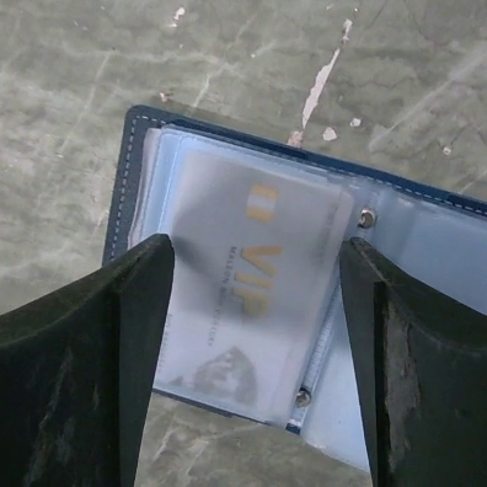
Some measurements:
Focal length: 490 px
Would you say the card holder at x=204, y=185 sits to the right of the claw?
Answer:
no
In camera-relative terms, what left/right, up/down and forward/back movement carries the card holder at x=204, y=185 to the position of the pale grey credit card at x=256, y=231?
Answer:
right by 1.6 cm / down by 1.5 cm / forward by 0.1 cm
